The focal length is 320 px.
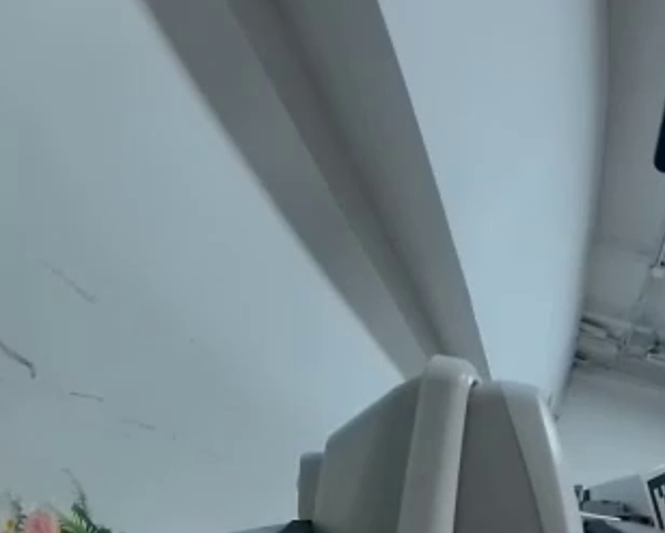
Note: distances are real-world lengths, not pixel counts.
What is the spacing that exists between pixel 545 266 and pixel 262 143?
1022mm

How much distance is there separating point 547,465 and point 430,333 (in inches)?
33.93

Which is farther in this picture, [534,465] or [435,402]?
[435,402]

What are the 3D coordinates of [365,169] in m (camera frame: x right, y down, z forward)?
(0.053, -0.173, 0.608)

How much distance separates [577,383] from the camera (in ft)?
8.408

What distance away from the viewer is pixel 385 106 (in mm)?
476

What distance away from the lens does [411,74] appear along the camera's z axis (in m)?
0.426

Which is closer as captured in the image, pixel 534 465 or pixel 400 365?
pixel 534 465

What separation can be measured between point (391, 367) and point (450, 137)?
540 millimetres

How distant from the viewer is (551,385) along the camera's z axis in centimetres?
184.7

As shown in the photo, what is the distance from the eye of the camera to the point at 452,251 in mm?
592

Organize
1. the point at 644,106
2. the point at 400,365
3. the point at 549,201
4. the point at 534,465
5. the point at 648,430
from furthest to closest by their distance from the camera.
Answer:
the point at 648,430 → the point at 644,106 → the point at 549,201 → the point at 400,365 → the point at 534,465

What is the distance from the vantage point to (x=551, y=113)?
80.7cm

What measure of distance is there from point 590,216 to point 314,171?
1.868 meters

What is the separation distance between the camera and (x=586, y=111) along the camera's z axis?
1.103 metres

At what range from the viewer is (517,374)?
1049 mm

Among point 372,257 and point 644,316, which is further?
point 644,316

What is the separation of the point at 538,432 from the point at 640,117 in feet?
7.340

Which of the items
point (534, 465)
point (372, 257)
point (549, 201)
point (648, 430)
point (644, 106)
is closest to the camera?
point (534, 465)

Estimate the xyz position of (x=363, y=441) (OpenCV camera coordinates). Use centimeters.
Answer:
(0.7, 5.5, 9.6)

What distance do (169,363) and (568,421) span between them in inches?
134.70

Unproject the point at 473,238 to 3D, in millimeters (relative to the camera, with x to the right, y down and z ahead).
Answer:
(268, -66, 613)

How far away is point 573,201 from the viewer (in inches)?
46.52
